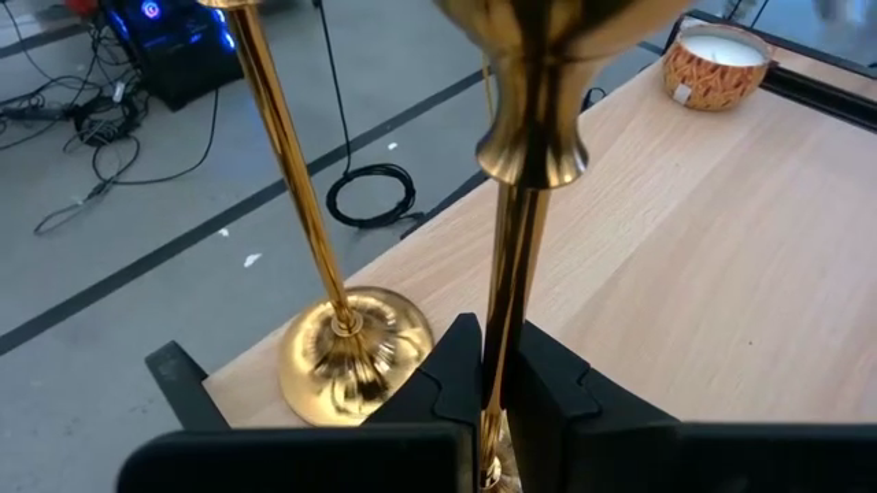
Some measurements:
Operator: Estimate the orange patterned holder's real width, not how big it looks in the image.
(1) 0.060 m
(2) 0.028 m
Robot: 1
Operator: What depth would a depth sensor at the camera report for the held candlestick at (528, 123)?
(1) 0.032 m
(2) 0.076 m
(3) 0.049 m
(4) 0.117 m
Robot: 3
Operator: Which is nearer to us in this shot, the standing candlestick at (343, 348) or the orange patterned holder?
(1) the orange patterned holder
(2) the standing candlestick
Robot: 2
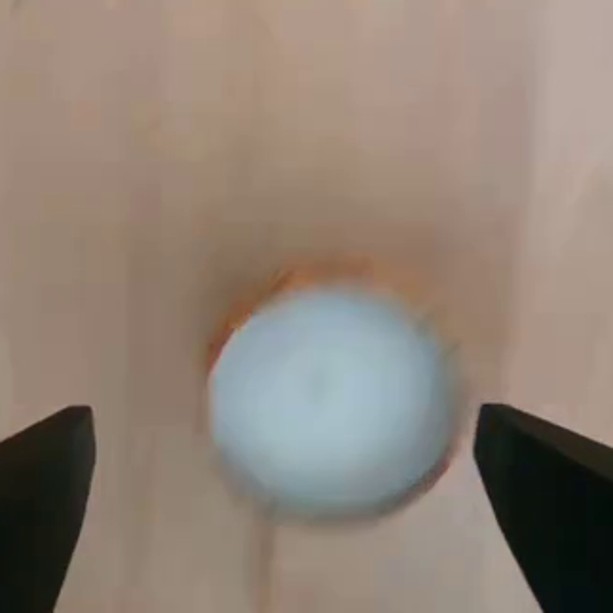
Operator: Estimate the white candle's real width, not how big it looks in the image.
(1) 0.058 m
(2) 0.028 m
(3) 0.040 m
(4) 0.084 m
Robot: 1
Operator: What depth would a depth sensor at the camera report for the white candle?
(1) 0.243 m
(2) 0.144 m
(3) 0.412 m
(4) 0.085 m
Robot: 2
